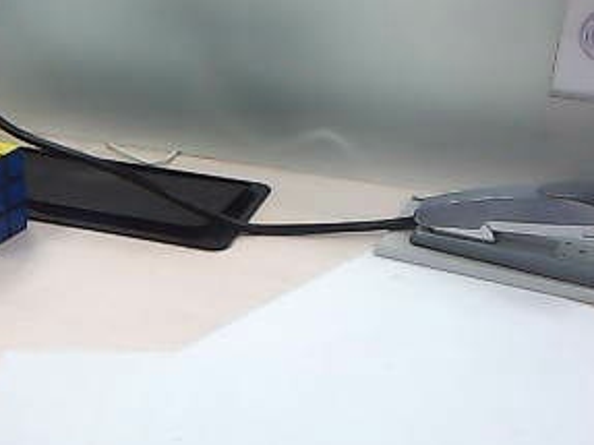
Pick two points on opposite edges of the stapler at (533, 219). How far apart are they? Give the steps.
Physical size: about 5.2 cm
Opposite edges: (522, 270), (542, 185)
Apparent size = sqrt((542 - 522)^2 + (270 - 185)^2) = 87 px
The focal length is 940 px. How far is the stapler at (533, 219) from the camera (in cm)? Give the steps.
Depth = focal length * physical size / apparent size = 940 * 5.2 / 87 = 56.2 cm
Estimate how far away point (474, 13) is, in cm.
63.4
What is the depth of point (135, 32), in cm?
72.8
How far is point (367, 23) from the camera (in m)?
0.67
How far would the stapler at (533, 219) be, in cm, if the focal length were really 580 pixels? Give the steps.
Depth = focal length * physical size / apparent size = 580 * 5.2 / 87 = 34.7 cm
